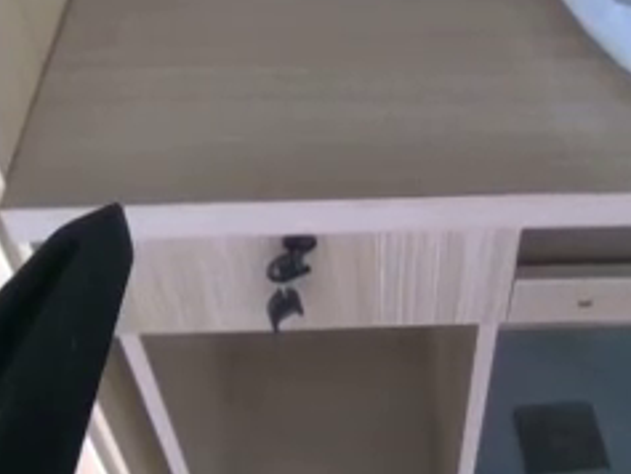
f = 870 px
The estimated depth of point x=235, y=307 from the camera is 25 in.
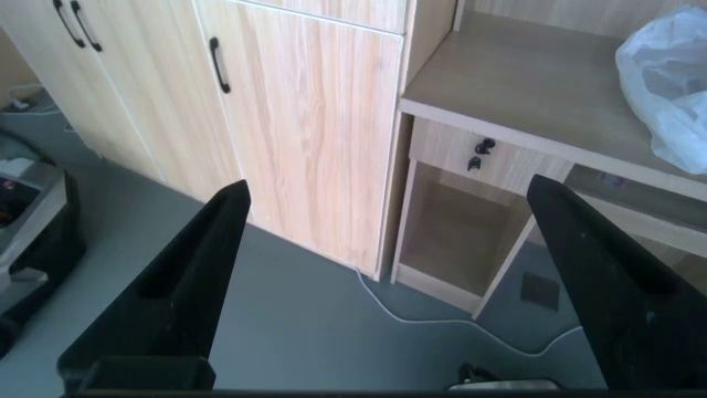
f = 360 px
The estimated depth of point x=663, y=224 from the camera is 25 in.
